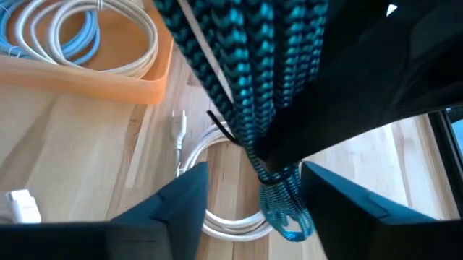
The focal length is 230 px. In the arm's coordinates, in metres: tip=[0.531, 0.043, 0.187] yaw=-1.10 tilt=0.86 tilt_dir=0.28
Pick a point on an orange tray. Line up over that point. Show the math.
Orange tray: at (24, 72)
Going straight down, the gripper lands at: (258, 170)
Error right in the picture ≈ -0.220 m
Error up in the picture ≈ 0.142 m
Picture right, in the arm's axes = (cos(yaw), sin(yaw)) = (cos(-1.10), sin(-1.10)) = (0.454, -0.891)
Picture up, in the arm's axes = (-sin(yaw), cos(yaw)) = (0.891, 0.454)
Move = error right × picture right + error up × picture up = -0.220 × (0.454, -0.891) + 0.142 × (0.891, 0.454) = (0.027, 0.260) m
New position = tip + move = (0.531, 0.043) + (0.027, 0.260) = (0.558, 0.303) m
Distance to move = √(0.027² + 0.260²) = 0.261 m
Lined up before the move (within 0.02 m)? 0.261 ≥ 0.02, so no
